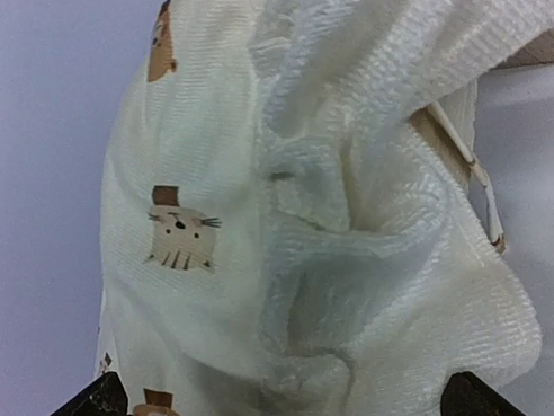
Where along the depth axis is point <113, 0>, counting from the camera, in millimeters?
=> 527 millimeters.
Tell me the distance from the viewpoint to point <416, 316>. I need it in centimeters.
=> 9.8 centimeters.
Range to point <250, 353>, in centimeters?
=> 11.5 centimeters.
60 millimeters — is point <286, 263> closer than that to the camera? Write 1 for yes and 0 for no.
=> 0
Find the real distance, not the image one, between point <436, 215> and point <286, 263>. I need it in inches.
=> 1.6 inches.
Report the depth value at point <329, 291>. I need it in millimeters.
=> 103 millimeters.
